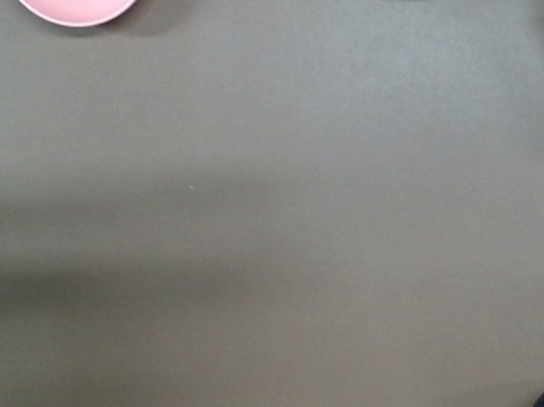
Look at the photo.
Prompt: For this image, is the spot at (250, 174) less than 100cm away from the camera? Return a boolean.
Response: true

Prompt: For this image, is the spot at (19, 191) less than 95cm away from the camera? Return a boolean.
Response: true

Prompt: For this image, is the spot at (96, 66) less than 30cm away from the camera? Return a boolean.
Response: false

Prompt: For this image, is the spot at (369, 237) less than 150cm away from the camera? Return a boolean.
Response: true

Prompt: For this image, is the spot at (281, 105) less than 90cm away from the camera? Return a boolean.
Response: true

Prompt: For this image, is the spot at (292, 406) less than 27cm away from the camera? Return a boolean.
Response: false

